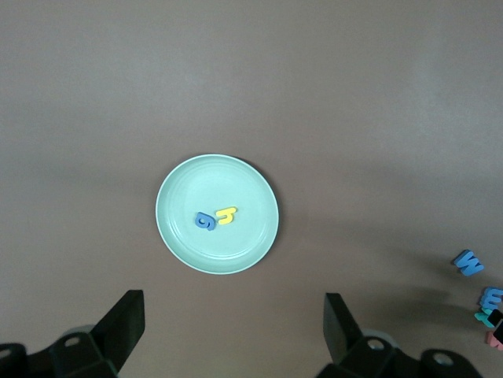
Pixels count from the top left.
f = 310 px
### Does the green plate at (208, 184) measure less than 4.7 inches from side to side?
nope

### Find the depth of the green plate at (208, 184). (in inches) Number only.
19.6

